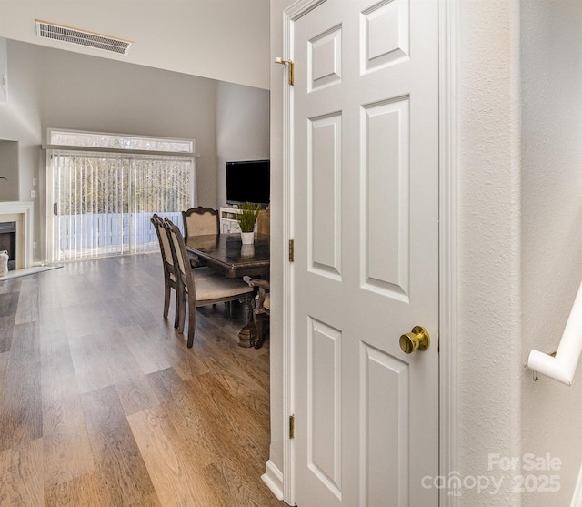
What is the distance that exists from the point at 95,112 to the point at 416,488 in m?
8.19

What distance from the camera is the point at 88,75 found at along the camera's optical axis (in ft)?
23.7

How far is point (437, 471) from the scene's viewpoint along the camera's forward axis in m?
1.00

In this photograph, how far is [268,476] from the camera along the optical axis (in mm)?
1714

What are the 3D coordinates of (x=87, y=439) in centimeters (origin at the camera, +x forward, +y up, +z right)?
(202, -97, -106)

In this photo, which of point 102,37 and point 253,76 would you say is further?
point 253,76

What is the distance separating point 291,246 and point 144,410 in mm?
1536

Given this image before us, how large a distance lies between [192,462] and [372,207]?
4.95 ft

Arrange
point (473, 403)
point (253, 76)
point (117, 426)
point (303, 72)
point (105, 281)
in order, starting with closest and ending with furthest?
point (473, 403) < point (303, 72) < point (117, 426) < point (253, 76) < point (105, 281)

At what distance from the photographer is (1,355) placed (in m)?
3.02

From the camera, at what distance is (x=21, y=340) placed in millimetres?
3344

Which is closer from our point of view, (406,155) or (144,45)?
(406,155)

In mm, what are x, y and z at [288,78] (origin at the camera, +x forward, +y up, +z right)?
(1441, 650, -8)

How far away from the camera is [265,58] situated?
13.5ft

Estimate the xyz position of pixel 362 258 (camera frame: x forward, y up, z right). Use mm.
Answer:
(1175, -17, 217)

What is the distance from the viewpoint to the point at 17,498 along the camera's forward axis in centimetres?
162

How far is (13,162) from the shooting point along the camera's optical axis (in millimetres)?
6539

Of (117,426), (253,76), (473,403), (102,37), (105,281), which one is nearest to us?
(473,403)

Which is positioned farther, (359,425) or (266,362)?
(266,362)

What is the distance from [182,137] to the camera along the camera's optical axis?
27.8 feet

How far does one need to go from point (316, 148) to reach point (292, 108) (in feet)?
0.73

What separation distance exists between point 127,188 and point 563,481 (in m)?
8.12

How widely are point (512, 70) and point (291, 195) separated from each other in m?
0.82
